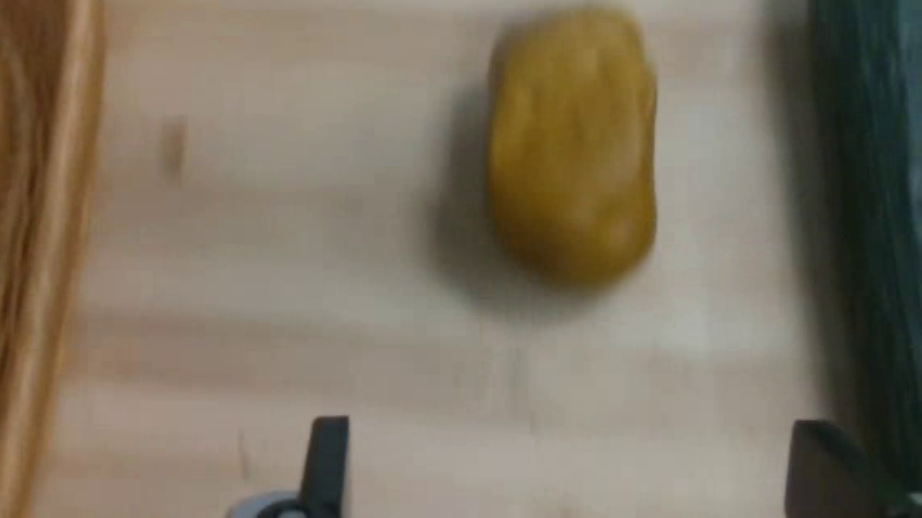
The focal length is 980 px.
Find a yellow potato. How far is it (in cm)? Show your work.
Position in the image: (572, 82)
Edges: (572, 13), (572, 284)
Apparent span = 284 - 13 = 271 px
Physical span ≈ 8.8 cm
Depth = focal length * physical span / apparent span = 980 * 8.8 / 271 = 31.8 cm
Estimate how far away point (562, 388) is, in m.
0.336
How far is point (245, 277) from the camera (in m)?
0.352
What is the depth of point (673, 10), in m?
0.375
